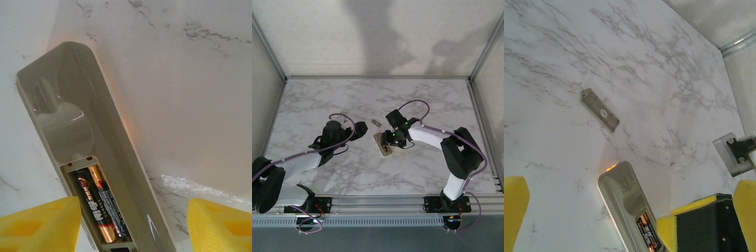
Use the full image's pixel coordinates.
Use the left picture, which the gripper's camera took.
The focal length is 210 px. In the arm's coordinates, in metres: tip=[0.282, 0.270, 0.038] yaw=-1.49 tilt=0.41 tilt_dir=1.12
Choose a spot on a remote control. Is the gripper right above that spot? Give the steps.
Remote control: at (65, 120)
Spot straight below the gripper: (141, 195)
Error right in the picture ≈ -0.036 m
Error up in the picture ≈ 0.037 m
Picture right, in the arm's axes = (cos(yaw), sin(yaw)) = (cos(-1.49), sin(-1.49)) = (0.081, -0.997)
Picture up, in the arm's axes = (-sin(yaw), cos(yaw)) = (0.997, 0.081)
Move = error right · picture right + error up · picture up = -0.036 · (0.081, -0.997) + 0.037 · (0.997, 0.081) = (0.034, 0.039) m
New position = tip + move = (0.282, 0.270) + (0.034, 0.039) = (0.316, 0.309) m
Length of the move = √(0.034² + 0.039²) = 0.052 m
Lined up (within 0.02 m)? 0.052 ≥ 0.02, so no
